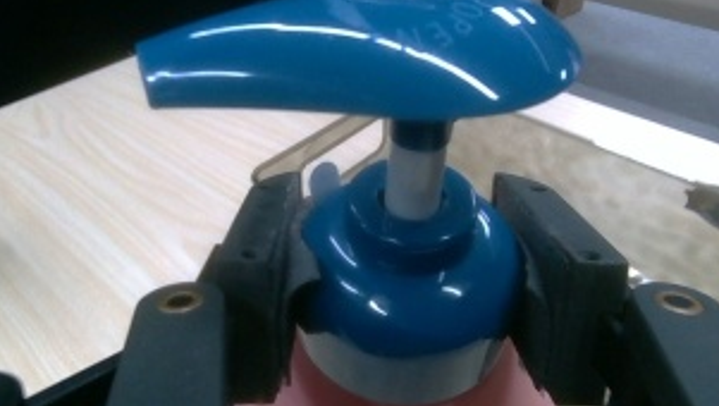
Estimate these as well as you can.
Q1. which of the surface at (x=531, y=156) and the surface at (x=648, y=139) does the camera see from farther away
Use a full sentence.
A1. Comparing the surface at (x=648, y=139) and the surface at (x=531, y=156), the more distant object is the surface at (x=648, y=139).

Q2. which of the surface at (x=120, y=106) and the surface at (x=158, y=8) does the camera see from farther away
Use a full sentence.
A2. Comparing the surface at (x=158, y=8) and the surface at (x=120, y=106), the more distant object is the surface at (x=158, y=8).

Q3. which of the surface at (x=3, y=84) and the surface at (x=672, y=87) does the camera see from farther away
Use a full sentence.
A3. Comparing the surface at (x=672, y=87) and the surface at (x=3, y=84), the more distant object is the surface at (x=672, y=87).

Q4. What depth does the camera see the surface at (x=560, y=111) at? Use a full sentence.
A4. The distance from the camera to the surface at (x=560, y=111) is 474 millimeters.

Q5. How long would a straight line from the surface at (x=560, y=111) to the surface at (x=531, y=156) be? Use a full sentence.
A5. distance from the surface at (x=560, y=111) to the surface at (x=531, y=156) is roughly 163 millimeters

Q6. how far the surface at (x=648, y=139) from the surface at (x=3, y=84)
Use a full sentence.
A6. The vector from the surface at (x=648, y=139) to the surface at (x=3, y=84) has a length of 1104 millimeters.

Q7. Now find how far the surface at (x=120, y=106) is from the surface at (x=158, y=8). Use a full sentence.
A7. The 3D distance between the surface at (x=158, y=8) and the surface at (x=120, y=106) comes to 892 millimeters.

